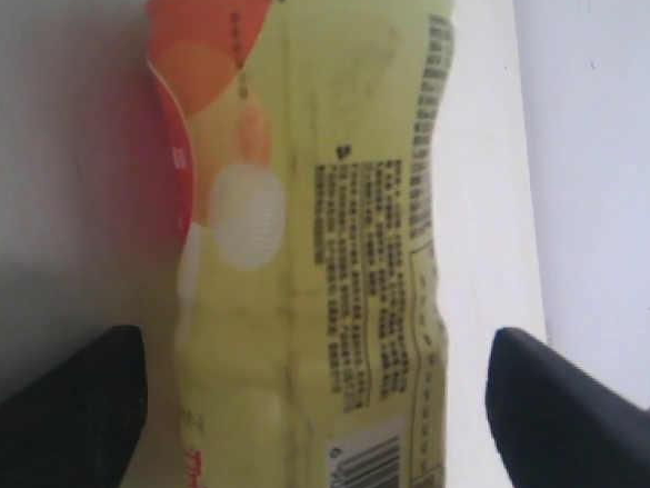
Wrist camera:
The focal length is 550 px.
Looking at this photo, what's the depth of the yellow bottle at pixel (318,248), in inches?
approx. 3.9 inches
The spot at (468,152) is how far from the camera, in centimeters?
approx. 30.5 centimeters
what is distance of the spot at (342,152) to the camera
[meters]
approx. 0.096 meters
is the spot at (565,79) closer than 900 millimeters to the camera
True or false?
true
